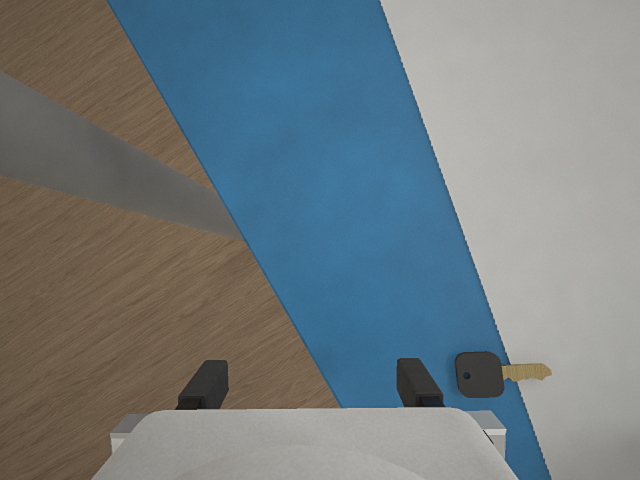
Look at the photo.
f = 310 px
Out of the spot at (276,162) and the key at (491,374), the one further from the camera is the spot at (276,162).
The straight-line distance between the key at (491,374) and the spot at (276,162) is 17.3 centimetres.
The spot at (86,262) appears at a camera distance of 119.0 centimetres.
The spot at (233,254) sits 112.4 centimetres from the camera.
